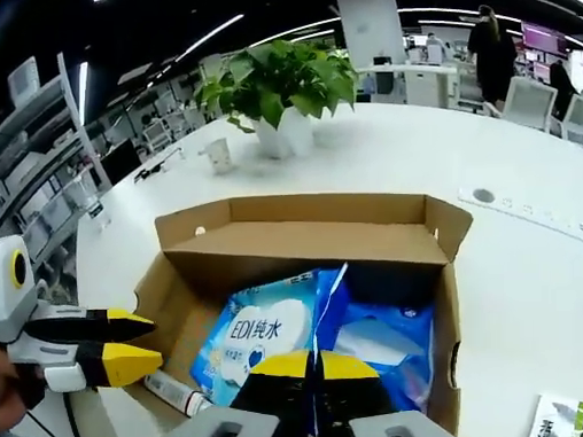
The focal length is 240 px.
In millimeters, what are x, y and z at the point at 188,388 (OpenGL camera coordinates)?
(-103, -157, -175)

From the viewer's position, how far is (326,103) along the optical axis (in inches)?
20.45

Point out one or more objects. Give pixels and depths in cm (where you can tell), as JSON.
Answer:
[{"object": "blue wipes packet", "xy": [256, 333]}, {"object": "small white cup", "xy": [217, 154], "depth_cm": 61.7}, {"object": "potted plant", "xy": [285, 86], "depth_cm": 45.3}, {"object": "open cardboard shoe box", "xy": [302, 239]}, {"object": "silvery tube", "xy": [178, 392], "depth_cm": 16.9}]

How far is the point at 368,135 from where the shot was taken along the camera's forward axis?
23.76 inches

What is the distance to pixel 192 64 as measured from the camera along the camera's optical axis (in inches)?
194.10

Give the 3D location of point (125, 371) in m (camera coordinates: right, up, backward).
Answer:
(-0.114, -0.097, -0.110)

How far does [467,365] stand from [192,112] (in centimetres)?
569.5

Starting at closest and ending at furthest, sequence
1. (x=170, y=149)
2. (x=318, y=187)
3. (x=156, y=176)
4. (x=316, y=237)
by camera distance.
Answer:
1. (x=316, y=237)
2. (x=318, y=187)
3. (x=156, y=176)
4. (x=170, y=149)

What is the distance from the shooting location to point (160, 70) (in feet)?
14.961

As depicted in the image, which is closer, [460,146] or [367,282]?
[367,282]

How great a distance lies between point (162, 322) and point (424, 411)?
27.6cm

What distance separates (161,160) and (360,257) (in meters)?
1.245

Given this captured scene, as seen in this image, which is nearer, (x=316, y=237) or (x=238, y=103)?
(x=316, y=237)

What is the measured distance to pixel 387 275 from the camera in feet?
0.545

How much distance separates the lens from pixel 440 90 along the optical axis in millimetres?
2218

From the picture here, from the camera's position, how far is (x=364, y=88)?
149.21 inches

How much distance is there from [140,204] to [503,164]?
100.0 cm

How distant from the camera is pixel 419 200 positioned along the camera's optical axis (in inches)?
10.91
